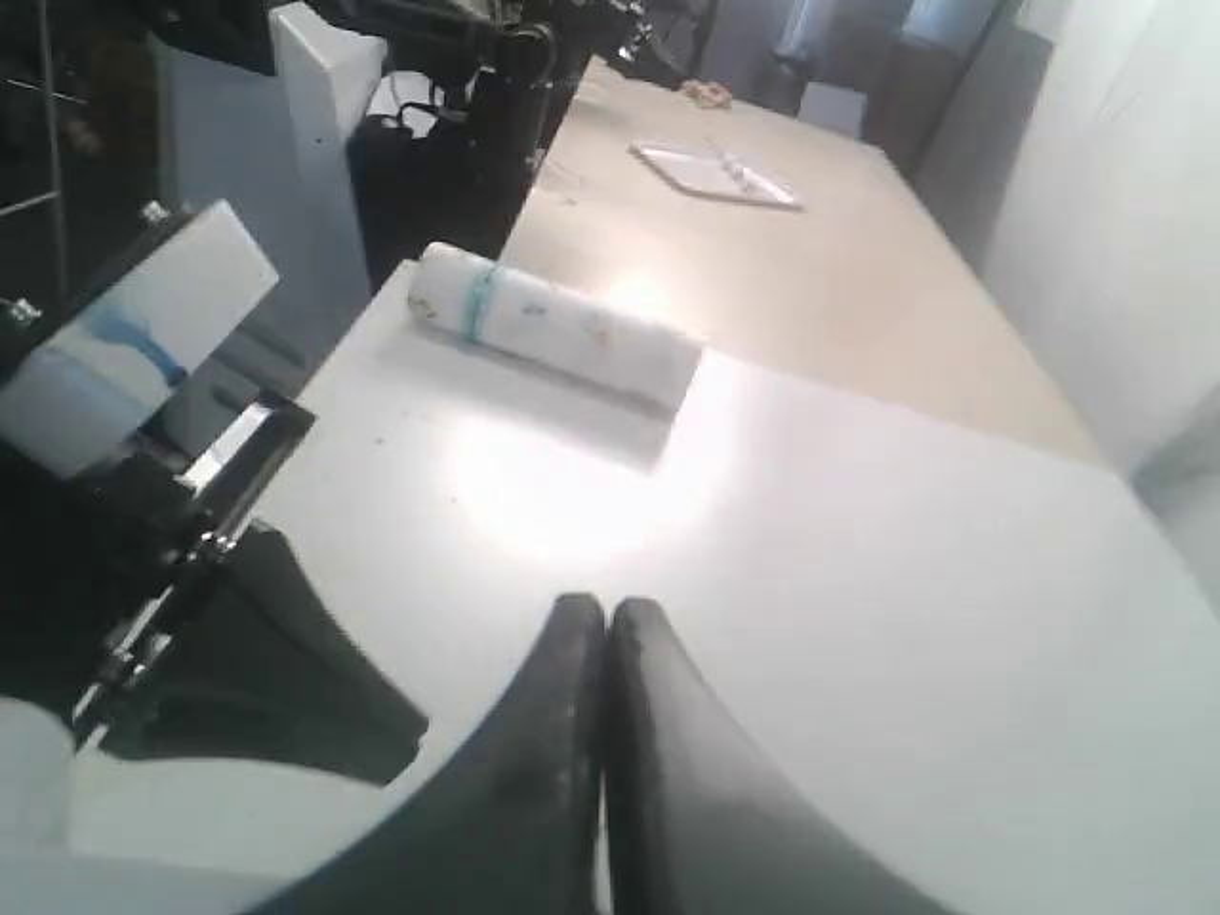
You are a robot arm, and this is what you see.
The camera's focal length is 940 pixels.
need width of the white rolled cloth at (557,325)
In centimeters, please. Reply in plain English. The white rolled cloth at (557,325) measures 6.6 centimeters across.
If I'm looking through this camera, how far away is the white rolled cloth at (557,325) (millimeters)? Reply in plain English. In camera coordinates, the white rolled cloth at (557,325) has a depth of 762 millimeters.
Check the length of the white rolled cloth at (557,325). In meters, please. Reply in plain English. Measured along its longest side, the white rolled cloth at (557,325) is about 0.238 meters.
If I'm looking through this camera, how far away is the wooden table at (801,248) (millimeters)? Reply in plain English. The distance from the camera to the wooden table at (801,248) is 1337 millimeters.
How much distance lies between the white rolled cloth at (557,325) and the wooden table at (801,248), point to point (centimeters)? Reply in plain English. The straight-line distance between the white rolled cloth at (557,325) and the wooden table at (801,248) is 67.7 centimeters.
